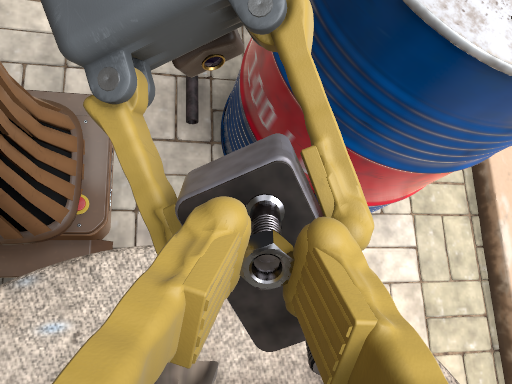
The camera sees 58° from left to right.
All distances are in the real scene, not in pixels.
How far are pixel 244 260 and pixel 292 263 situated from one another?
0.044 feet

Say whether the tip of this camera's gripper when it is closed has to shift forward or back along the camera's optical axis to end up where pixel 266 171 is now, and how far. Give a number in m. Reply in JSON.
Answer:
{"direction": "forward", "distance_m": 0.018}

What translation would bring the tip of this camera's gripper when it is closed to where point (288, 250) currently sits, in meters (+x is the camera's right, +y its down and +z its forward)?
(0.006, -0.001, -0.006)

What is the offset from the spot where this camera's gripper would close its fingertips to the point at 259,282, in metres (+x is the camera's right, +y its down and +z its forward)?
(-0.002, 0.008, -0.005)

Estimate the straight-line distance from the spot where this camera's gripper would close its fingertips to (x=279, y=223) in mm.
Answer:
16

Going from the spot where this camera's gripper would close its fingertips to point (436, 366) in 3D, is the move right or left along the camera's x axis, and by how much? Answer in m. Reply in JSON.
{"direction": "right", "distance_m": 0.033}

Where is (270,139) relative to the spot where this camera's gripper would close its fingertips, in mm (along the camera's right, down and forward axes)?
(2, -37, 35)

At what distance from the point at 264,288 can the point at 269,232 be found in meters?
0.016

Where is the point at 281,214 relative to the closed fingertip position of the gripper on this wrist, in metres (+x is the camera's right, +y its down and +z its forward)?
(0.005, -0.009, 0.023)

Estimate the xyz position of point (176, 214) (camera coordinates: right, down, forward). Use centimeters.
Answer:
(-2.8, 0.8, 16.1)

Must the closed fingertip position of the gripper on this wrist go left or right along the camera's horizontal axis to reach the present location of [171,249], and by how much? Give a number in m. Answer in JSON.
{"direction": "left", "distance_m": 0.023}

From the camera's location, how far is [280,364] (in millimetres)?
364

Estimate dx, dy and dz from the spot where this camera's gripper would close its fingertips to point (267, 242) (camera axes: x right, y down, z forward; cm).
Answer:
(0.0, -0.3, -0.8)

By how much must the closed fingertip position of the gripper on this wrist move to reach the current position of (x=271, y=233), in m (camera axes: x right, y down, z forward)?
(0.001, -0.005, -0.005)

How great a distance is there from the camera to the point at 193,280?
96 millimetres

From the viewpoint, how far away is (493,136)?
2.262 ft

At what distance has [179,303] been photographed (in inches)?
3.67

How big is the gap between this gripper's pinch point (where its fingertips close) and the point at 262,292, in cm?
4.4

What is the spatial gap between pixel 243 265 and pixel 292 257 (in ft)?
0.045

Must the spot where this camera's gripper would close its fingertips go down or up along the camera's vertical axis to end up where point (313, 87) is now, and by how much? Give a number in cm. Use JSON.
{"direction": "up", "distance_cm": 5.4}
